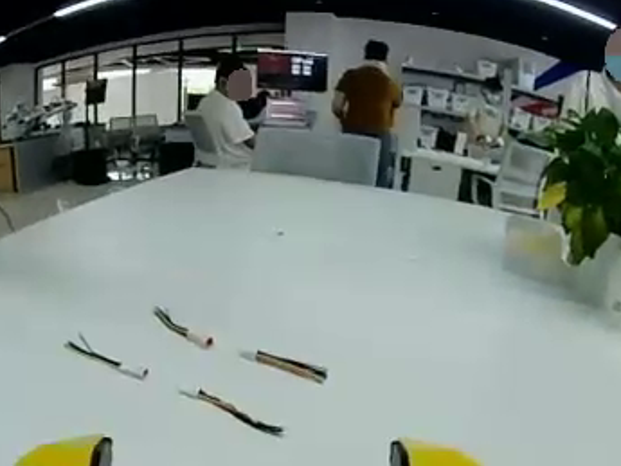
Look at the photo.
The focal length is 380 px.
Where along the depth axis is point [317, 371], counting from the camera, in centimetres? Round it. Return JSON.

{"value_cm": 32}

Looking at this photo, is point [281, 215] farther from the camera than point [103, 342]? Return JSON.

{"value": true}

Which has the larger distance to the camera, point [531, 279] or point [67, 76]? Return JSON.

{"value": "point [67, 76]"}

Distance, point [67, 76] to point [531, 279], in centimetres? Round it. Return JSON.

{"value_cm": 716}

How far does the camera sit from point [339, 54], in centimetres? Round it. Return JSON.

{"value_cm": 549}

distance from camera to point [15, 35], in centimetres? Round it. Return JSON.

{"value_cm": 388}

